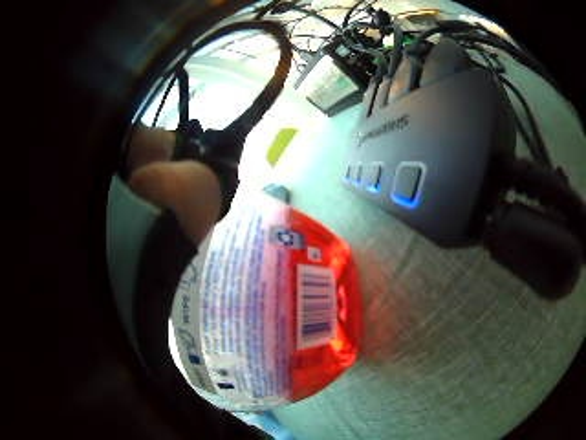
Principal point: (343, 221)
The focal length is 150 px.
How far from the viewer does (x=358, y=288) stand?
77 mm
